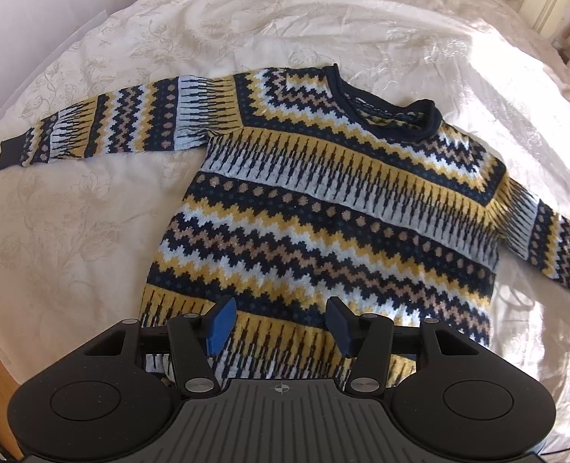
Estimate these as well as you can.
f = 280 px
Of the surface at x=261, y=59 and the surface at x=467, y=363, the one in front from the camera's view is the surface at x=467, y=363.
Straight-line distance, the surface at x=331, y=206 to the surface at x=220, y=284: 14 centimetres.
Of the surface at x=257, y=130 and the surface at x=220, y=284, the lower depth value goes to the surface at x=220, y=284.
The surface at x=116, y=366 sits 6 centimetres from the camera.
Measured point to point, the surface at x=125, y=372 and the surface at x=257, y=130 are 32 centimetres apart.
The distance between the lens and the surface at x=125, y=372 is 6 centimetres.
